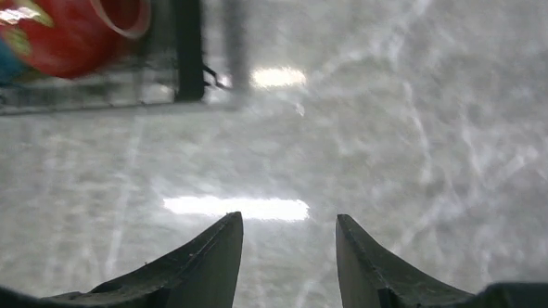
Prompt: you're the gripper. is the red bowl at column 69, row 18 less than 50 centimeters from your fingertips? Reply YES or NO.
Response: YES.

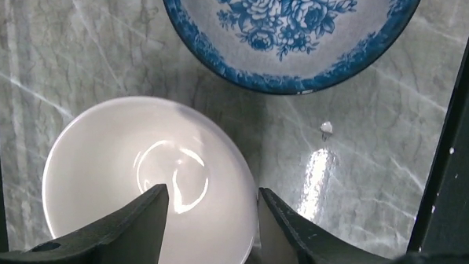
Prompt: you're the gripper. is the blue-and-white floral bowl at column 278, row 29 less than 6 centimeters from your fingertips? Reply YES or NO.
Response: NO.

